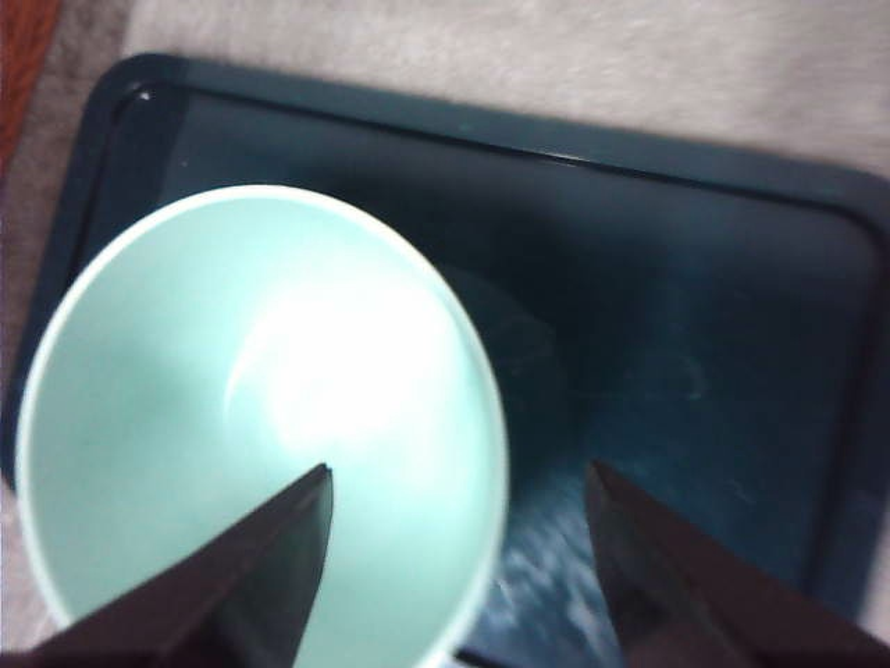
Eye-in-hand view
1. Before grasping, in my camera's picture, do I need to go up or down to point straight at the dark tray near (675, 299)?
Up, in its own frame.
2. Please report the left/right offset of the green bowl near (257, 334) from the gripper. Report lengths in millimetres.
61 millimetres left or so.
3. What's the along-axis gap between the gripper tips and the green bowl near (257, 334), in millimetres?
Still 75 millimetres.
4. quick check: the dark tray near (675, 299) left or right of the tool tip
Right.
5. How far does the arm still need to advance before the fingertips are even with the dark tray near (675, 299), in millimetres?
Estimated 58 millimetres.
